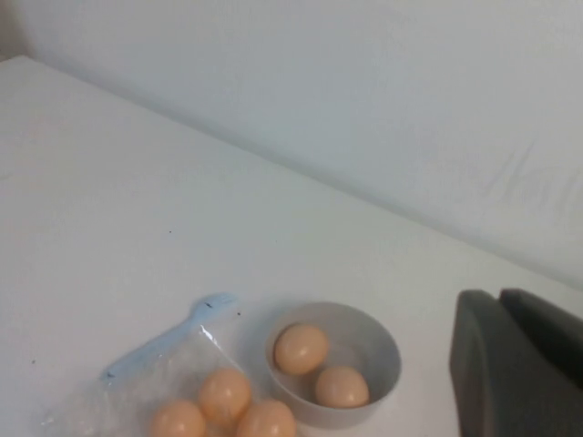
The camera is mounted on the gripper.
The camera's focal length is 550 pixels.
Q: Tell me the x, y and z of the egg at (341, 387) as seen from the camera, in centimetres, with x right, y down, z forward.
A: 4.7, 13.4, 45.5
